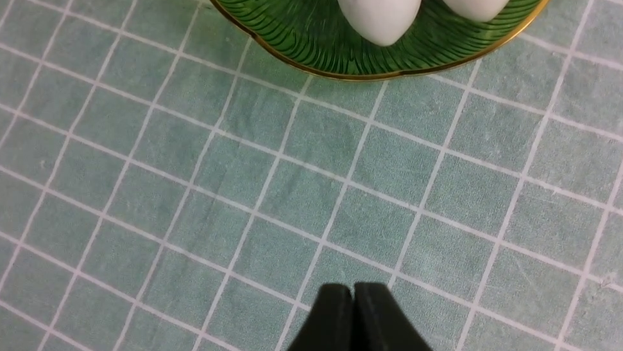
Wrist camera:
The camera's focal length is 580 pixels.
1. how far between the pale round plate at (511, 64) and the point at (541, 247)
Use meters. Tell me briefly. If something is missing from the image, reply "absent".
absent
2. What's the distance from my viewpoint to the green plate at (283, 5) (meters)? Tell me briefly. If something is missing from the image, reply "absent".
It's 0.385 m away.
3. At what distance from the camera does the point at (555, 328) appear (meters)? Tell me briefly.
The depth is 0.315 m.
